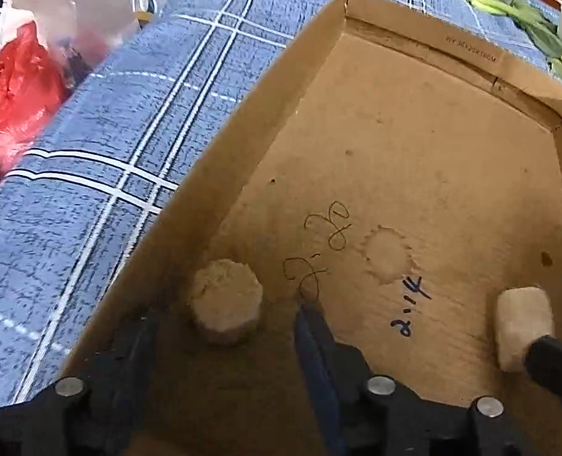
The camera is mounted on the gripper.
Operator: Are the camera and the round pale chunk near <227, 303> less than 220 mm apart? Return a boolean.
Robot: True
Operator: What's the camera's distance to the spot at pixel <116, 7>, in mm? Digits only.
Robot: 567
Operator: depth from camera for the cardboard tray near <412, 121>
Give it in mm. Digits only.
Robot: 215
Operator: What distance is the spot at pixel <15, 188> from the camera at, in mm? Digits only.
Robot: 150
Operator: What distance separates the spot at pixel <37, 231> from the camera, in mm? Digits only.
Robot: 137
Operator: Need depth of the spot at pixel <235, 79> from the camera. Give it in mm. Digits only.
Robot: 214
Operator: Give the depth of the spot at pixel <143, 295> relative to the camera. Give it in mm. Digits only.
Robot: 120
Operator: Calculate the distance from the round pale chunk near <227, 303> to the spot at pixel <15, 188>. Give it in mm. Digits only.
Robot: 122
